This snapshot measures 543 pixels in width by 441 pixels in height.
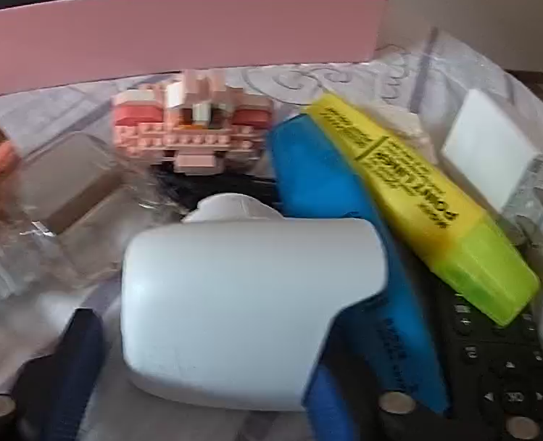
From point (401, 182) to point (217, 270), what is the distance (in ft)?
0.256

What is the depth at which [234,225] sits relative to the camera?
3.79 inches

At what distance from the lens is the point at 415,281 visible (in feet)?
0.445

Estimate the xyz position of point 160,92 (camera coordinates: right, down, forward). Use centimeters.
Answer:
(-3.4, -4.0, 13.3)

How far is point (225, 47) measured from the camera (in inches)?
9.05

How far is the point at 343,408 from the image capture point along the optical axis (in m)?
0.080

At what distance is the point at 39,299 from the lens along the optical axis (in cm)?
11.9

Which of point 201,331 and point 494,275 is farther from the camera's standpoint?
point 494,275

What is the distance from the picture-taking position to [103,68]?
20.8 cm

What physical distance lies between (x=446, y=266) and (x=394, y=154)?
0.138ft

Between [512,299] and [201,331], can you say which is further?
[512,299]

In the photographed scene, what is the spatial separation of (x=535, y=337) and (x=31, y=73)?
0.804 feet

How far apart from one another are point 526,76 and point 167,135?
2852mm

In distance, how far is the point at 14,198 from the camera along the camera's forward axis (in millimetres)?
123

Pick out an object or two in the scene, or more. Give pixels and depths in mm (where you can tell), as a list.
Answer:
- white plug adapter [246, 307]: 89 mm
- yellow highlighter [420, 199]: 138 mm
- blue marker [325, 172]: 139 mm
- clear plastic case [64, 220]
- black remote [492, 365]: 117 mm

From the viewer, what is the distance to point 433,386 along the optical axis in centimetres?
11.1

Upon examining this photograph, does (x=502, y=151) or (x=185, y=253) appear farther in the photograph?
(x=502, y=151)

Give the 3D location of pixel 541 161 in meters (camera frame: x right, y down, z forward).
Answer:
(0.093, -0.019, 0.131)
